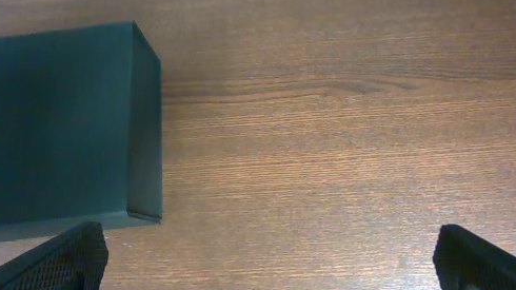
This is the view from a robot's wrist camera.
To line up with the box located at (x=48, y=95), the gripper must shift left.
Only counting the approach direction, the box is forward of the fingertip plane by 208 mm.
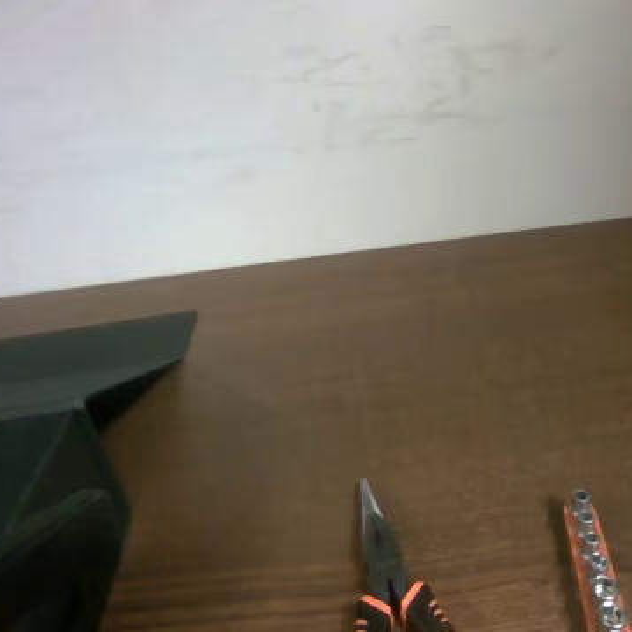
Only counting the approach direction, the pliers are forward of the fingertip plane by 117 mm.
